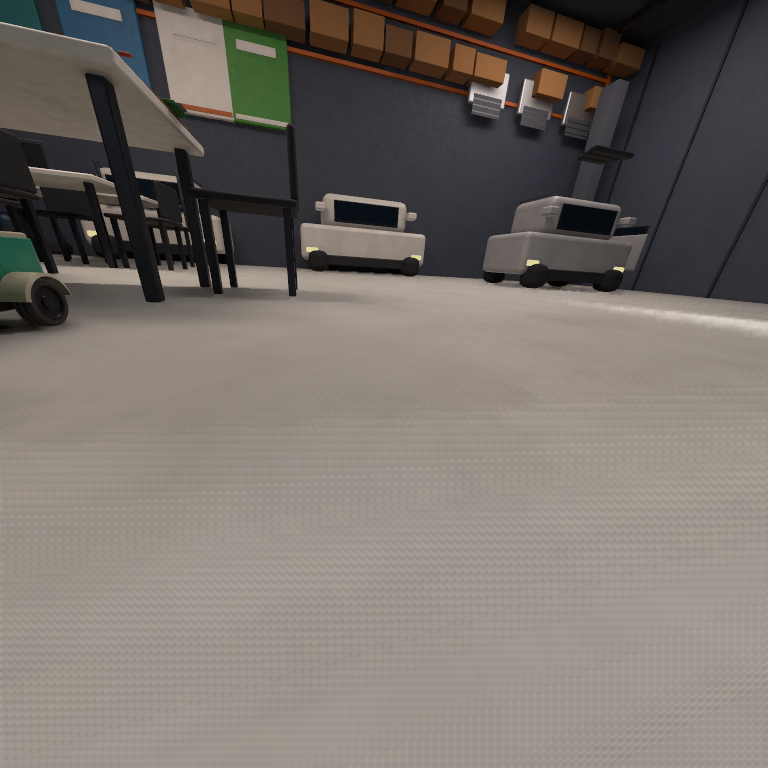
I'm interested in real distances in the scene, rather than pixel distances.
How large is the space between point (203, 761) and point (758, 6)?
29.777 feet

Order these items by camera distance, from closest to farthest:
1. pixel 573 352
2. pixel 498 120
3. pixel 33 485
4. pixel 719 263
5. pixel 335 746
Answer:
pixel 335 746
pixel 33 485
pixel 573 352
pixel 719 263
pixel 498 120

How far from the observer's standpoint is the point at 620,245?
4264 millimetres

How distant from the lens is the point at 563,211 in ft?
12.695

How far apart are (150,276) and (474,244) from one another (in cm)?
674.6

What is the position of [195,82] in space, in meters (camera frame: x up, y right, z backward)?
(4.628, -2.893, -4.265)

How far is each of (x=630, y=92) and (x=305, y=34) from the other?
6562 mm

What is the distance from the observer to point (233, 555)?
207 millimetres

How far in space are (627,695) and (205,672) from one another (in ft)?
0.746

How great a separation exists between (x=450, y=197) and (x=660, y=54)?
4.539 metres

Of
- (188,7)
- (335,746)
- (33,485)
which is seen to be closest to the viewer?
(335,746)

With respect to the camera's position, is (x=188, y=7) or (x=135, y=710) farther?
(x=188, y=7)

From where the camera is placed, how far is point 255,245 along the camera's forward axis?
211.46 inches

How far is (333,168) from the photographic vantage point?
519.9 centimetres

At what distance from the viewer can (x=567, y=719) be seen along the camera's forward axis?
0.141 meters

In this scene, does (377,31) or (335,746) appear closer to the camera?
(335,746)

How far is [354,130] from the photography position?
505.3 cm

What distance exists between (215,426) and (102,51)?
4.161ft

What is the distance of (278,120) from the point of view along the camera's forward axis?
467.5 cm

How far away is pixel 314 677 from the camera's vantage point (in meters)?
0.149

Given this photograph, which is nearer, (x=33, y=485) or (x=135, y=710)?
(x=135, y=710)

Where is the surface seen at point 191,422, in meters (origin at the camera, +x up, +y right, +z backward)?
(-0.050, -0.251, -0.363)

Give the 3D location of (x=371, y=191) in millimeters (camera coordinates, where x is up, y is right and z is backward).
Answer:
(3810, -247, -5500)
